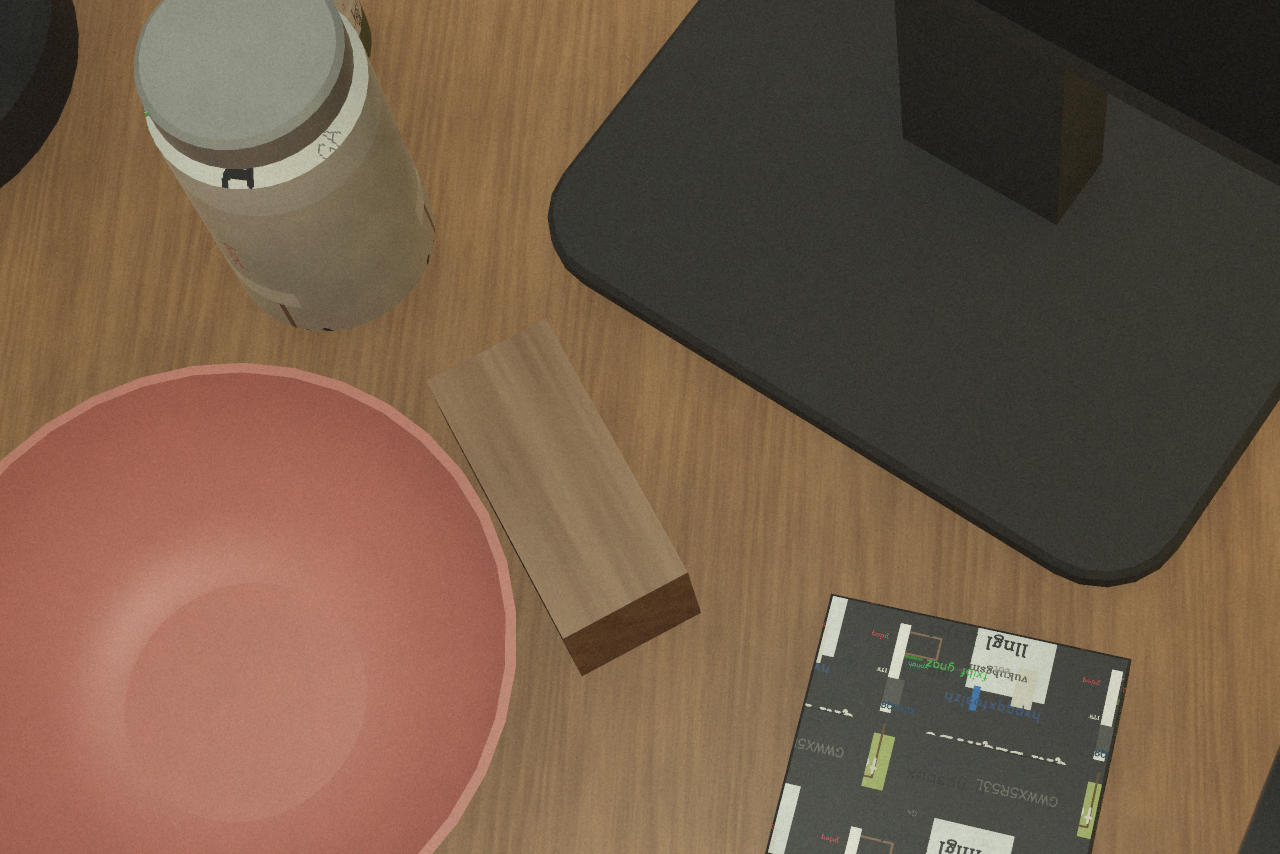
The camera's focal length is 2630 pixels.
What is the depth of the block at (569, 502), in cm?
76.0
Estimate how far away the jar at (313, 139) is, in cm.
73.8
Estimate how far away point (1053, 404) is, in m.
0.766
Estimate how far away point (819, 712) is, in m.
0.723
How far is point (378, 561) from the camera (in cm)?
77.3
